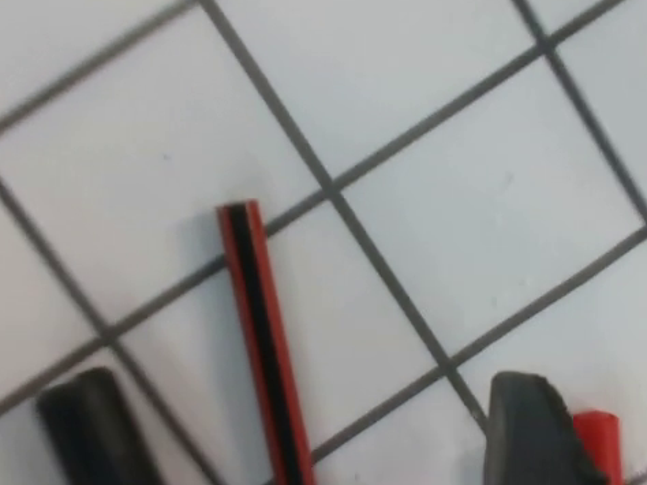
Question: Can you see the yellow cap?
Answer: No

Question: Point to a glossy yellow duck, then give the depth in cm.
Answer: Not found

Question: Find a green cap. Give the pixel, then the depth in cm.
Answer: Not in the image

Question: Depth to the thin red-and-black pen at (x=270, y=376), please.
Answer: ~14.5 cm

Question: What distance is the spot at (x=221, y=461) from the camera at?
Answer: ~15.1 cm

